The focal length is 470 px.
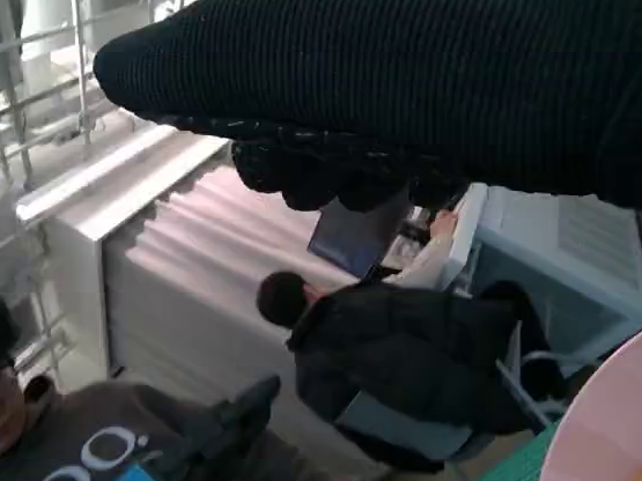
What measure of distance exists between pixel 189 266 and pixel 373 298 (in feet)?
6.418

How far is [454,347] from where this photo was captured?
3.792 ft

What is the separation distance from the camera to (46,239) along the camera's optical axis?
9.956 feet

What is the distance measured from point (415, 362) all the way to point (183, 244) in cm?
222.4

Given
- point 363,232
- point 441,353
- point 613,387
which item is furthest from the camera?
point 363,232

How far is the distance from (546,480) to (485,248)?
1382mm

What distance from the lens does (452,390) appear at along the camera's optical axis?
1.111 metres

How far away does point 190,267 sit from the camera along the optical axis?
2.933m

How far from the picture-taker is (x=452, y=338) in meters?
1.159

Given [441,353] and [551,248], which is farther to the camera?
[551,248]

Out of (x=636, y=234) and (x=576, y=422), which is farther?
(x=636, y=234)

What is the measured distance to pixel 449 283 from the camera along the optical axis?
4.399 ft

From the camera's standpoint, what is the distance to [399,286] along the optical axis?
1271mm

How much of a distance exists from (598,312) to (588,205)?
474 millimetres

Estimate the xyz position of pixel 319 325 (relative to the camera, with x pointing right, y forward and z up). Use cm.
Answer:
(-0.4, 132.5, -24.3)

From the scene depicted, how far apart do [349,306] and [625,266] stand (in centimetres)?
101.0

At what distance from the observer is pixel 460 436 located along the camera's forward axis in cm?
127.6

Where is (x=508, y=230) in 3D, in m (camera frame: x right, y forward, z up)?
(0.623, 1.562, 0.032)

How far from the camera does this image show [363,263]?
80.09 inches

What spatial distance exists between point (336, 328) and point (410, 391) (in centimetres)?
26.7

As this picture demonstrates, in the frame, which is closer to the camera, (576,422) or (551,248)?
(576,422)

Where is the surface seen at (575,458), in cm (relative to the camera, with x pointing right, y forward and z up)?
(16.4, 29.9, -14.1)

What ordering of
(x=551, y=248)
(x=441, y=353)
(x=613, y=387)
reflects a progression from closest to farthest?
(x=613, y=387) → (x=441, y=353) → (x=551, y=248)
